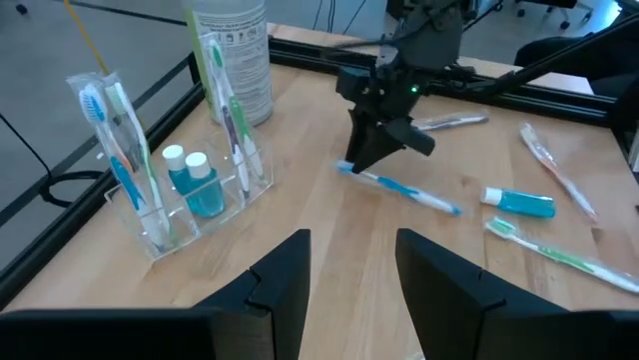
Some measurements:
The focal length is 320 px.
Is the horizontal gap from the holder at x=190, y=225 to the right edge bigger than half the image width?
yes
Should the gripper head left in the camera's view if it wants to get sideways closer to the white cap at x=198, y=165?
yes
